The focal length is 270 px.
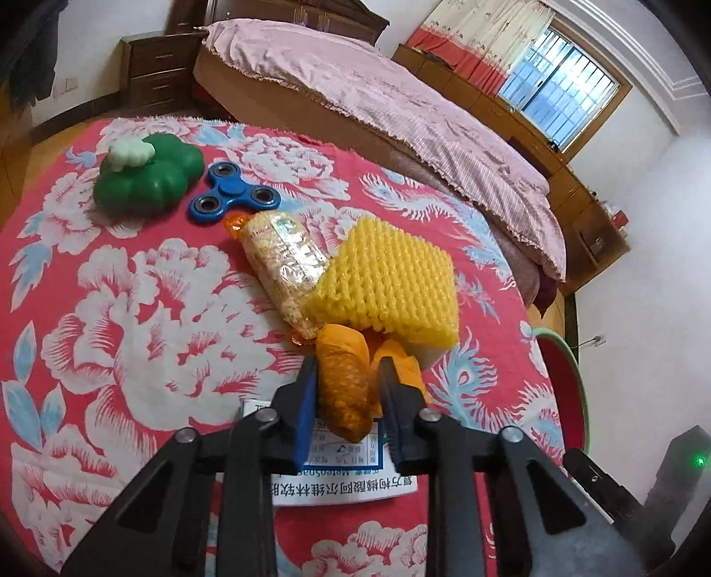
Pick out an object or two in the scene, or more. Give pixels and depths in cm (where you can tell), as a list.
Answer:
- clear wrapped snack packet [284,262]
- orange mesh net wrapper [344,391]
- blue fidget spinner [233,195]: 18.1 cm
- yellow foam fruit net [391,275]
- red floral tablecloth [133,310]: 11.7 cm
- white medicine box [347,479]: 10.5 cm

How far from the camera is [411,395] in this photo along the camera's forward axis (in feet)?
0.295

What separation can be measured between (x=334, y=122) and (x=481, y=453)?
87.7 cm

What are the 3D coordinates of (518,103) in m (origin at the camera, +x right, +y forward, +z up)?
(1.985, 2.215, 2.279)

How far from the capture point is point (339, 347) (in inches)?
4.73

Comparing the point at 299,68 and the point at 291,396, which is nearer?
the point at 291,396

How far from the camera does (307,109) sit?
2.436 feet

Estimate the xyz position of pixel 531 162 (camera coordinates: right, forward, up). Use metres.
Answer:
(1.857, 2.142, 1.362)

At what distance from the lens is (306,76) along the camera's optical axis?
2.393ft

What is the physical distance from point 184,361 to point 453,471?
130mm

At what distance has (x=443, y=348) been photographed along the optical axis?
145 millimetres

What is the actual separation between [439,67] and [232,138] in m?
3.216

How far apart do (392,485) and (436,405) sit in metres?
0.071

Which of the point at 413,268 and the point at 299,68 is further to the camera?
the point at 299,68

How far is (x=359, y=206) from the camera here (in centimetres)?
25.2

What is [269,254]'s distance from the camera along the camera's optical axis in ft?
0.498

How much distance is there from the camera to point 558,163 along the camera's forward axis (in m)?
1.954

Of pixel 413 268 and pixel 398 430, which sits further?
pixel 413 268
